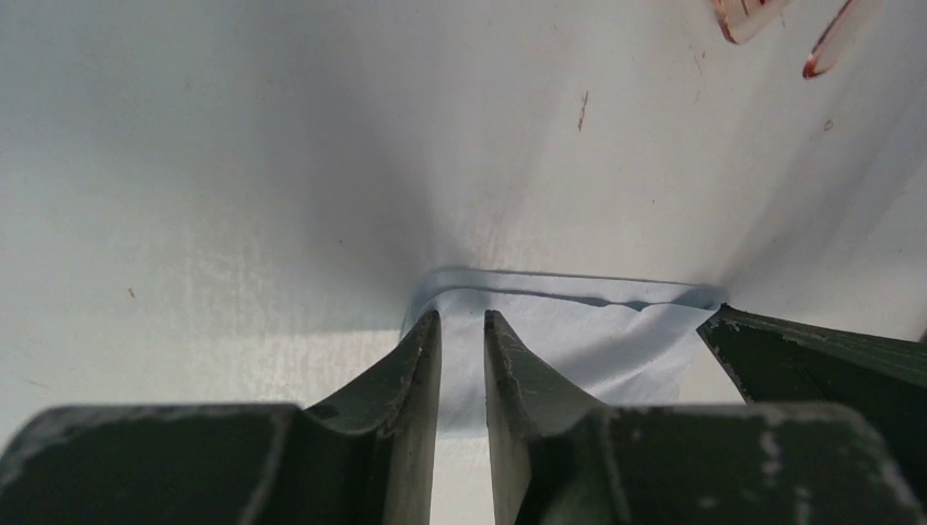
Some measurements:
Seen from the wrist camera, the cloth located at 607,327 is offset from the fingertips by 6 centimeters to the right.
